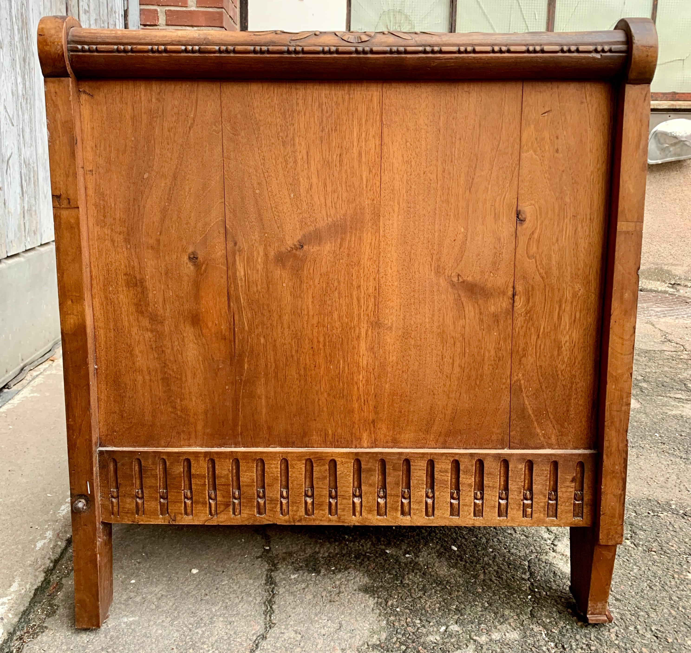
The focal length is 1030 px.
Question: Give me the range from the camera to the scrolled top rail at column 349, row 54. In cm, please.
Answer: 168.0 cm

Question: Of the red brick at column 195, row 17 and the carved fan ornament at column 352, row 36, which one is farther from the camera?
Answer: the red brick

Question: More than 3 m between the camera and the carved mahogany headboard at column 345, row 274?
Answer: no

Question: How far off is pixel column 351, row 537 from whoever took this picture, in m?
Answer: 2.209 m

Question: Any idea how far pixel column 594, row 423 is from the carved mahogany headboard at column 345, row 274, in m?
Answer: 0.509 m

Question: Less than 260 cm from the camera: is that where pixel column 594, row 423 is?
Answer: yes

